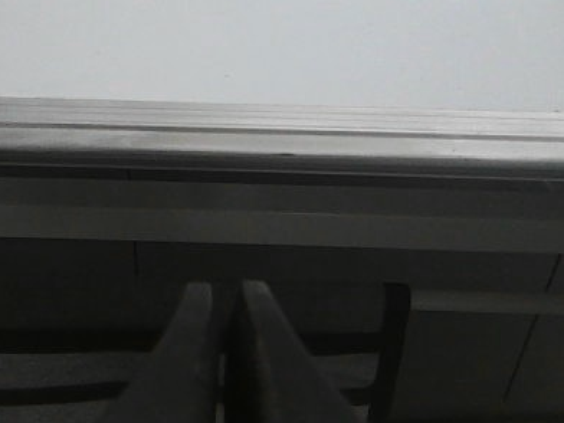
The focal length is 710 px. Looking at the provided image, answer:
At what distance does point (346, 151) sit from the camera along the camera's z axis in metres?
0.238

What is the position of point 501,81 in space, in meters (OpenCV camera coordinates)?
(0.075, -0.045, 0.249)

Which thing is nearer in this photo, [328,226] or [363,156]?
[363,156]

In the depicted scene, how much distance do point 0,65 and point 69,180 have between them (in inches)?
1.87

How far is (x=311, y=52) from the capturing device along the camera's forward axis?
9.67 inches

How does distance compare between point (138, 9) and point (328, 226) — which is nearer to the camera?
point (138, 9)

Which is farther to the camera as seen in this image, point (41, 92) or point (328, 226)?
point (328, 226)

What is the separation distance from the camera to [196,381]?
0.084 meters

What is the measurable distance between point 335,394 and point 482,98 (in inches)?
7.29

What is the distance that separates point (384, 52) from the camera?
9.72 inches

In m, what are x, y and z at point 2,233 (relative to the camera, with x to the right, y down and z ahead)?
(-0.106, 0.009, 0.265)

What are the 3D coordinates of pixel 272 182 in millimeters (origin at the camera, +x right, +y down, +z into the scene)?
(-3, -10, 247)

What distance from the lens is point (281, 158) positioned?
237 mm

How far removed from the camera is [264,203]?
0.258 metres

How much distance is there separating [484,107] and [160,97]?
11.2 centimetres

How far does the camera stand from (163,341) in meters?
0.092

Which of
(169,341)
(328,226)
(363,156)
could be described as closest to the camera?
(169,341)

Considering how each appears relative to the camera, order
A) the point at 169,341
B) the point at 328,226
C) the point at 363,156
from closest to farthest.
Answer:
1. the point at 169,341
2. the point at 363,156
3. the point at 328,226

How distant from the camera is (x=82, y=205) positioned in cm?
25.3

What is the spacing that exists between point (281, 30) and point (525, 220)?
0.369ft

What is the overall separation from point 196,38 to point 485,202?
117 millimetres

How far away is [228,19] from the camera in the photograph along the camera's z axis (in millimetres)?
245
